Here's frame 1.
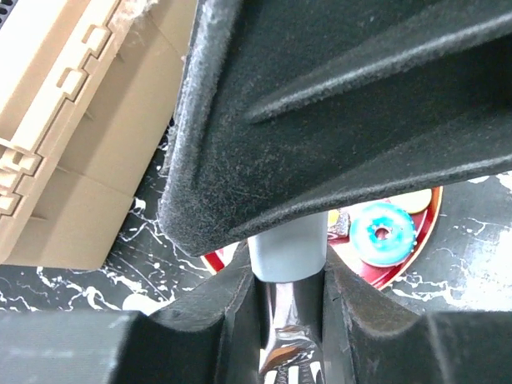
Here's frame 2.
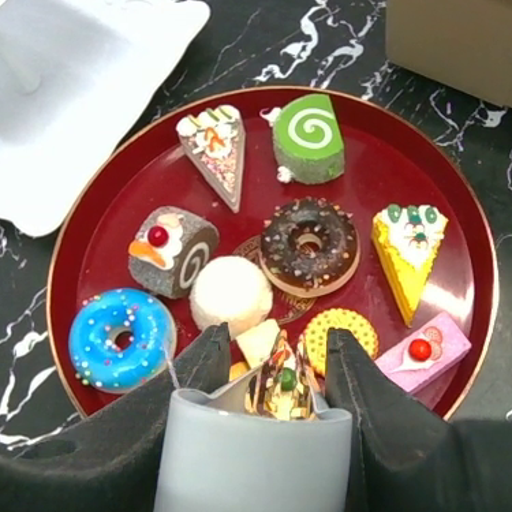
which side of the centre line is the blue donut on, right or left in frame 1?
Right.
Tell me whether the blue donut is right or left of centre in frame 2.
Left.
